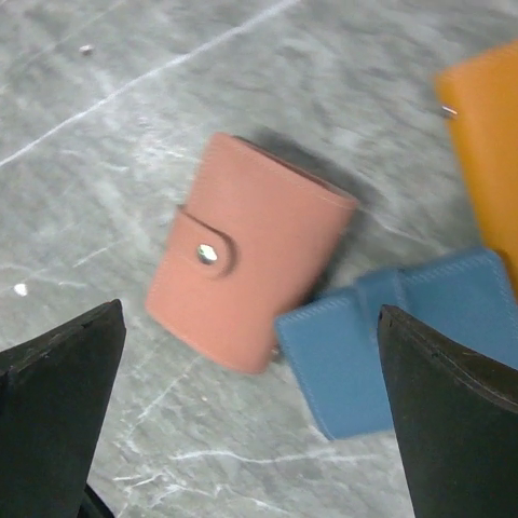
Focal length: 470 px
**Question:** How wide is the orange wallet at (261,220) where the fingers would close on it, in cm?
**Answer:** 7.4 cm.

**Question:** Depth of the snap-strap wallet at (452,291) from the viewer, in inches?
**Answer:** 7.8 in.

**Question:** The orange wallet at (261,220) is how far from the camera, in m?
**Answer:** 0.216 m.

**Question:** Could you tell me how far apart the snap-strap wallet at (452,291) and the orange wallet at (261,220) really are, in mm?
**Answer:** 89 mm.

